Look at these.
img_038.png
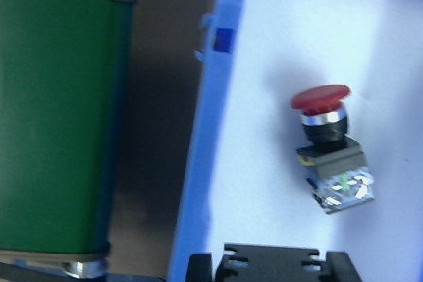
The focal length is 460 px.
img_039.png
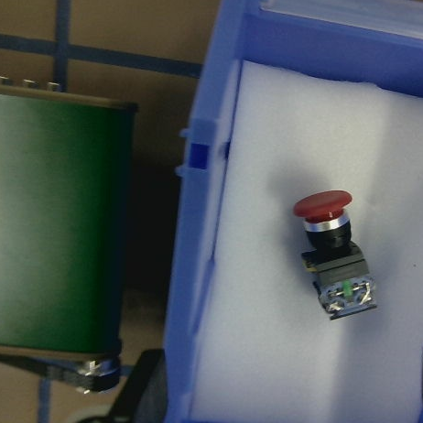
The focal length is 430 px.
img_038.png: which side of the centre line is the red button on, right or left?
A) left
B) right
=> B
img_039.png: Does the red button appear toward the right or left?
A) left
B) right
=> B
